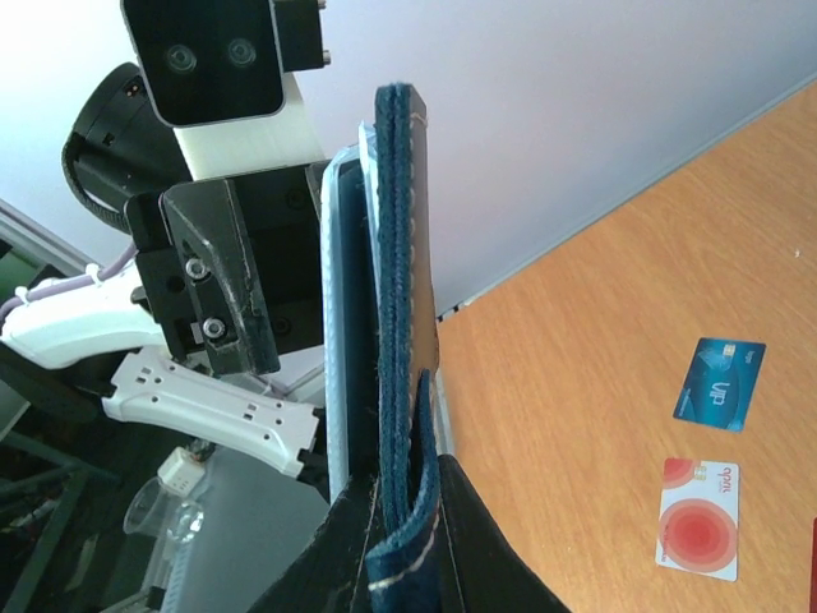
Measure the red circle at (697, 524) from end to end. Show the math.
True span ≈ 5.1 cm
Edge pixels: (697, 499), (697, 571)
Span in pixels = 571 - 499 = 72 px
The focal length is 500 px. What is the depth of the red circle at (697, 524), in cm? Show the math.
Depth = focal length * true span / span in pixels = 500 * 5.1 / 72 = 35.4 cm
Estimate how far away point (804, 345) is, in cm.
40.5
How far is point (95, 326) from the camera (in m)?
0.371
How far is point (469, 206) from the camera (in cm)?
71.2
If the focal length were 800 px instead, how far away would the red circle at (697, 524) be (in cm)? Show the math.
Depth = focal length * true span / span in pixels = 800 * 5.1 / 72 = 56.7 cm
